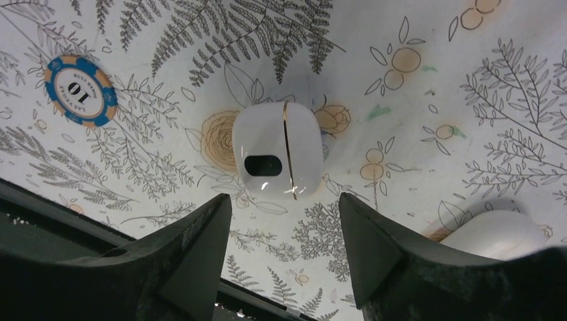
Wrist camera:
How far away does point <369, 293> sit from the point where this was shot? 0.097 m
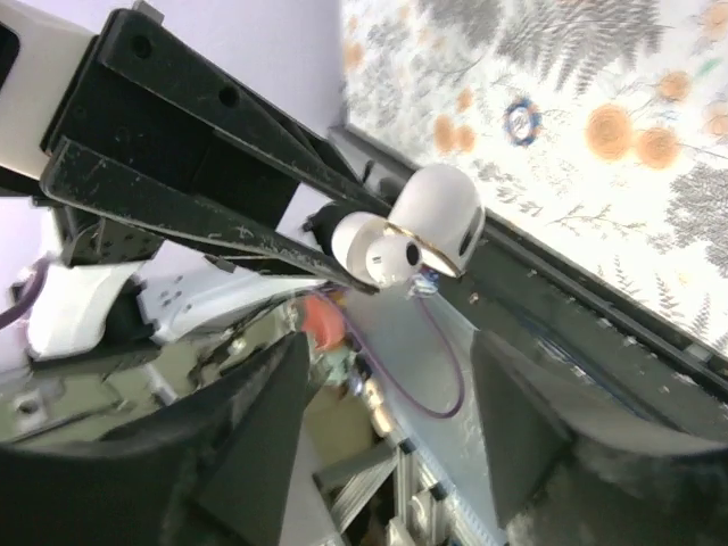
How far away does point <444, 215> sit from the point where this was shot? 0.156 m
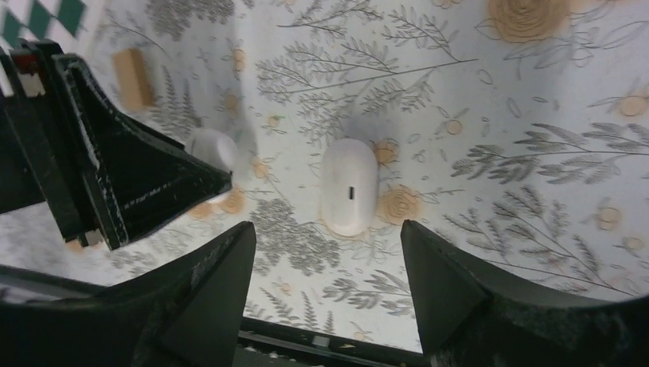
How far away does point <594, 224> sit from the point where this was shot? 0.195 m
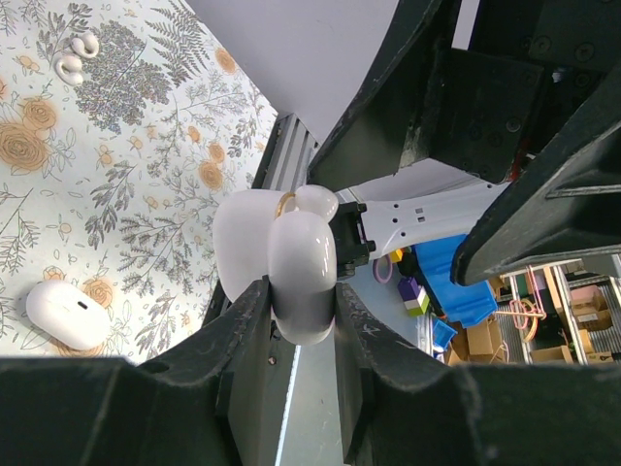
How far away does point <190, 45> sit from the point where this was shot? 0.579 m
